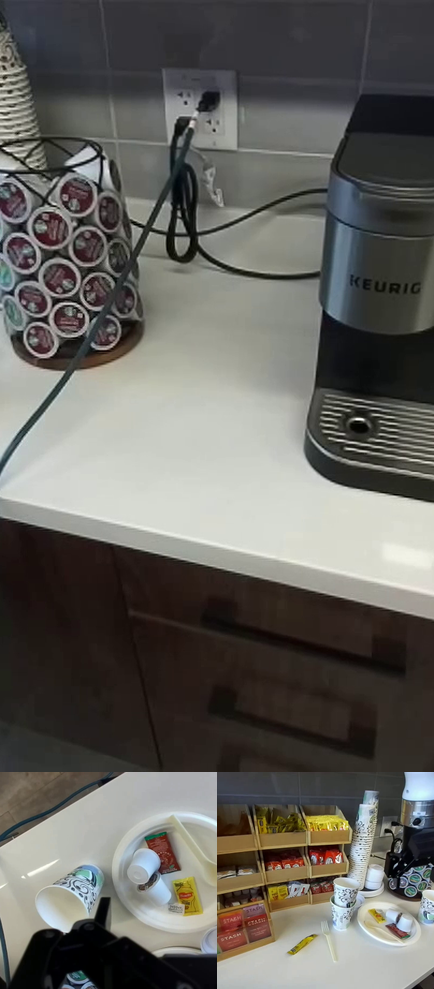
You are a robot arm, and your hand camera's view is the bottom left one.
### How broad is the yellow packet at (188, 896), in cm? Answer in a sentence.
To fit around the yellow packet at (188, 896), the fingers should spread 3.7 cm.

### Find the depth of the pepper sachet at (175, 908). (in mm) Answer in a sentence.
Along the camera's viewing axis, the pepper sachet at (175, 908) is 420 mm out.

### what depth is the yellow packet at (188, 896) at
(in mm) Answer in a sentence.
The estimated depth of the yellow packet at (188, 896) from the camera is 401 mm.

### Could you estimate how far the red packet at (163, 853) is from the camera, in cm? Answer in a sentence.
Looking through the camera, the red packet at (163, 853) is about 37.0 cm away.

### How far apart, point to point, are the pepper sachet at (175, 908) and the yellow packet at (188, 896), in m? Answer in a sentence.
Taking depth into account, the pepper sachet at (175, 908) and the yellow packet at (188, 896) are 0.036 m apart.

